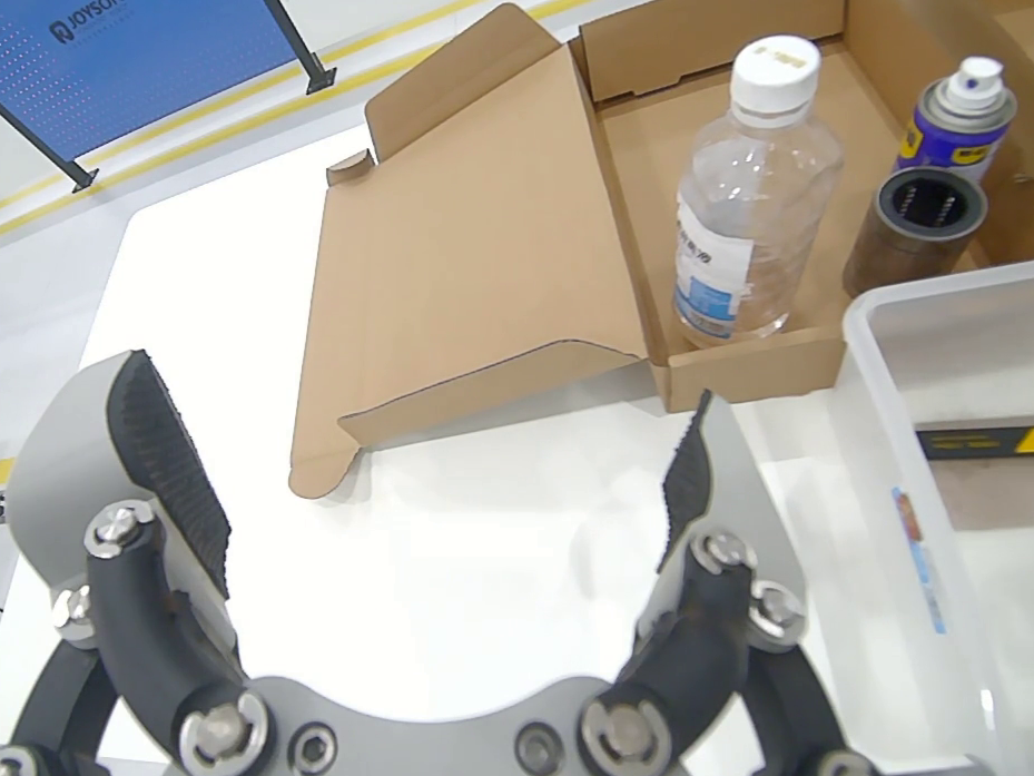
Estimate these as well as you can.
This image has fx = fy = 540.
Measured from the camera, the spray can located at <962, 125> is 25.1 cm away.
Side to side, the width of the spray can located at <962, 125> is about 4.5 cm.
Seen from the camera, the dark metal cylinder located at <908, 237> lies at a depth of 25.9 cm.
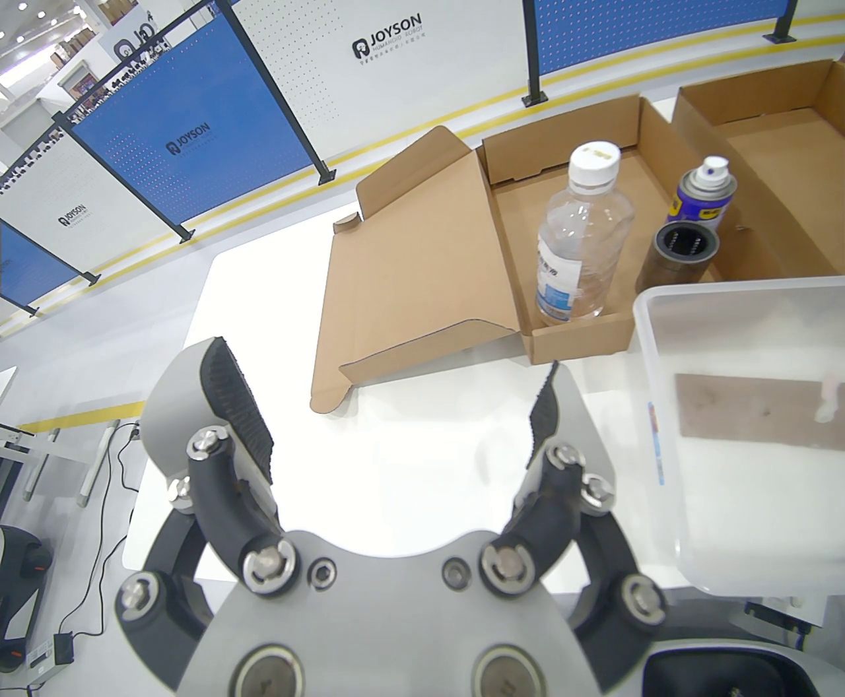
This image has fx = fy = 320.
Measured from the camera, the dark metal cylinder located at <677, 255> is 26.0 cm away.
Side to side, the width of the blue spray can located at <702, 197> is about 4.5 cm.
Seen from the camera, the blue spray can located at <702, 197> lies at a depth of 25.2 cm.
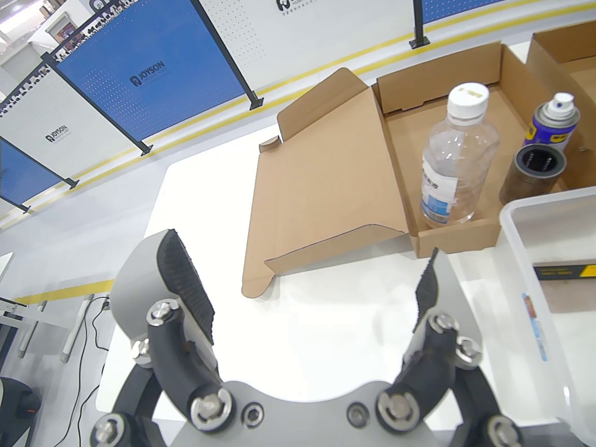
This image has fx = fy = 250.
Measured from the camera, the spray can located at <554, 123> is 25.0 cm away.
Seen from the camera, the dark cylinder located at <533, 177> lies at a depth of 25.7 cm.
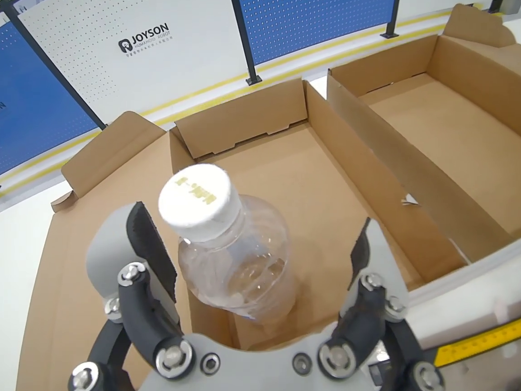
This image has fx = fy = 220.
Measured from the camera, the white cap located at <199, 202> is 7.9 cm away.
